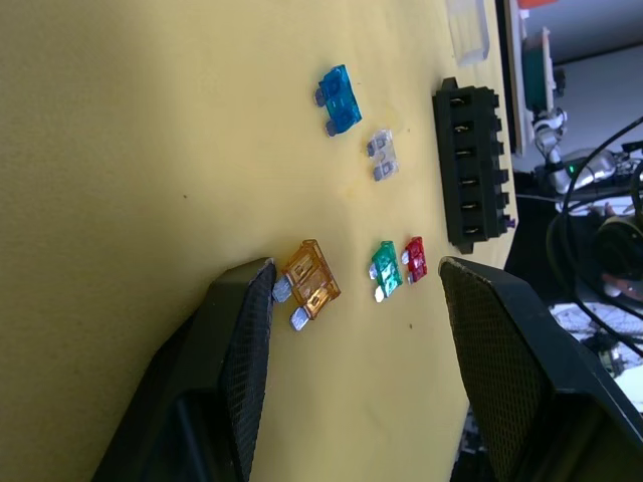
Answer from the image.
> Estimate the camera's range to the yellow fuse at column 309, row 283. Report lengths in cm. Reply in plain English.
That's 10.5 cm.
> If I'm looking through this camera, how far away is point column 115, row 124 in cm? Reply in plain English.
Point column 115, row 124 sits about 6.7 cm away.
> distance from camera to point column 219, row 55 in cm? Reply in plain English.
Depth: 8.6 cm.
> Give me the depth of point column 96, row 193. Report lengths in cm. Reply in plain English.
6.4 cm, roughly.
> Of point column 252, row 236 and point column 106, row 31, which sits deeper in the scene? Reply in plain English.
My answer is point column 252, row 236.
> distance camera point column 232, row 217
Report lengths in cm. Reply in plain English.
Approximately 8.7 cm.
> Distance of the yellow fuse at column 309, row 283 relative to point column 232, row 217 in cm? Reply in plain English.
Just about 2.9 cm.
